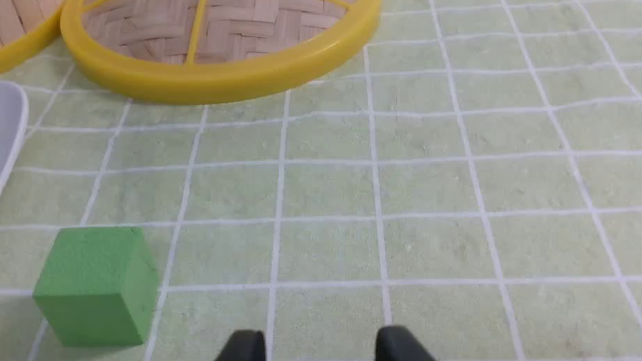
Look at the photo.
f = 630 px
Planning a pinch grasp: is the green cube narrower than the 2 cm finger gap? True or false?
false
